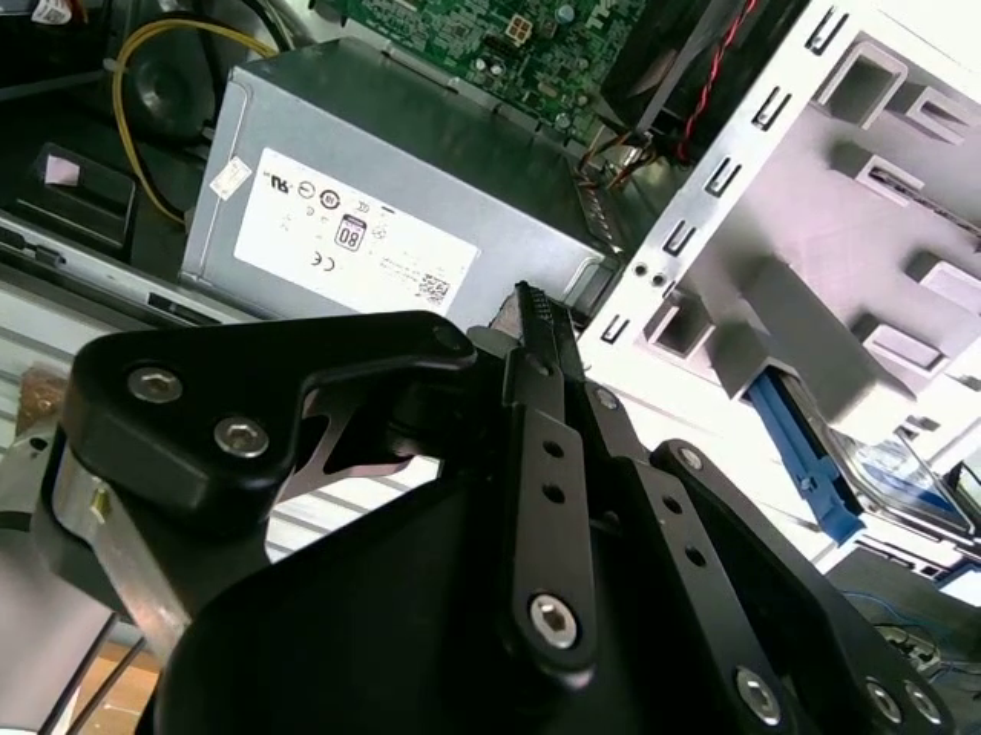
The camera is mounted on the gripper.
Question: left or right: which way should the white sticker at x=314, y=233 move to be centred horizontally in the shot?
Answer: right

Question: the spot where the grey power-supply box at x=365, y=190 is: what camera-relative move (left/right, up/down, forward/back) gets the white sticker at x=314, y=233 there? Report lengths in cm.
Answer: right: 1.9 centimeters / up: 1.3 centimeters / back: 0.8 centimeters

